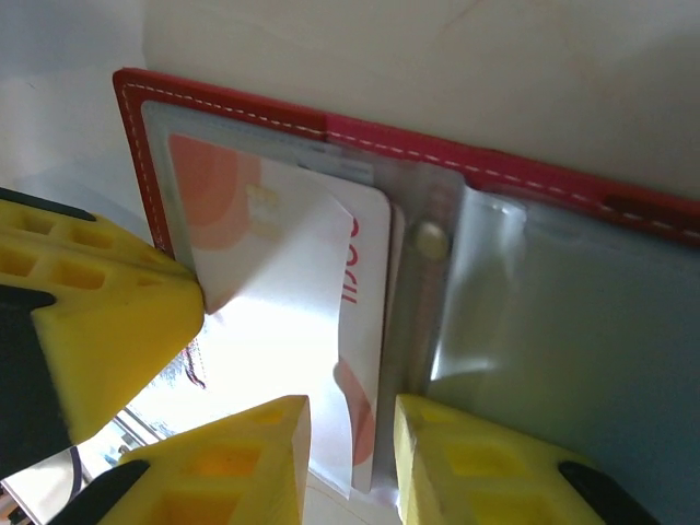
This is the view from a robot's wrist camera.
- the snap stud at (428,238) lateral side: Right.
